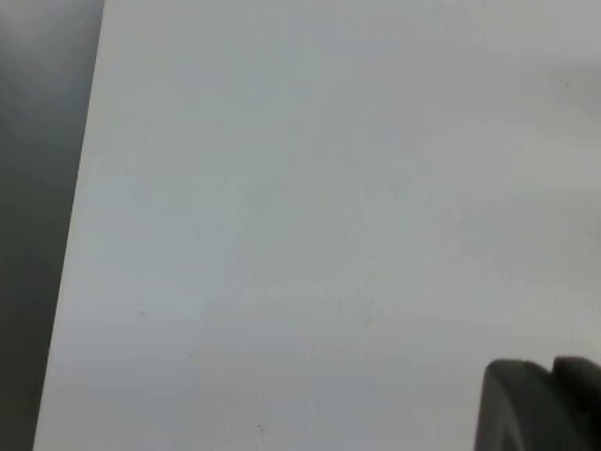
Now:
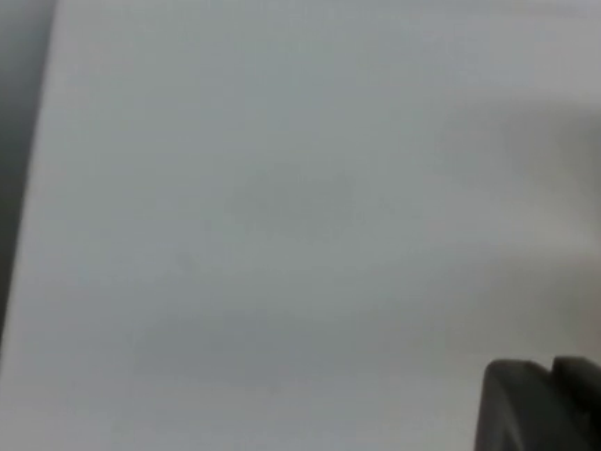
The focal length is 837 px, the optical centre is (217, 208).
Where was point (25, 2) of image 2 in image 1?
[72, 1]
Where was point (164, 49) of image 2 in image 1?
[216, 26]
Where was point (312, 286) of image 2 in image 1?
[395, 222]
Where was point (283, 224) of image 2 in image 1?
[356, 168]
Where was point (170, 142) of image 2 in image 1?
[228, 101]
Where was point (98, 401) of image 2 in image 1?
[167, 329]
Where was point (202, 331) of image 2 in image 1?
[278, 264]
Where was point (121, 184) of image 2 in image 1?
[179, 136]
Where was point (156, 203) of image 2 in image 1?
[217, 152]
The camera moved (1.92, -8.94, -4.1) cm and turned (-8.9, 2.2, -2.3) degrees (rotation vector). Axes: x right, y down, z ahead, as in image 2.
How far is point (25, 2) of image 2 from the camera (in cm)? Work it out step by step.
Same point in image 1: (72, 1)
Lens distortion: small
Corrected for the turn = (72, 1) rotated by (8.9, -2.2, 2.3) degrees = (42, -153)
Parallax in y = -153 - 2 = -155 px
Pixels from centre = -153 - 208 = -361 px
Depth = (focal length * move down - pixels from centre * move ahead) / parallax = (837 * (-8.94) - (-361) * (-4.1)) / (-155) = (-7482.78 - 1480.1) / (-155) = -8962.88 / (-155) = 57.8 cm
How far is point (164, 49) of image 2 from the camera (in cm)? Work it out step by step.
Same point in image 1: (216, 26)
Lens distortion: small
Corrected for the turn = (216, 26) rotated by (8.9, -2.2, 2.3) degrees = (193, -117)
Parallax in y = -117 - 49 = -166 px
Pixels from centre = -117 - 208 = -325 px
Depth = (focal length * move down - pixels from centre * move ahead) / parallax = (837 * (-8.94) - (-325) * (-4.1)) / (-166) = (-7482.78 - 1332.5) / (-166) = -8815.28 / (-166) = 53.1 cm
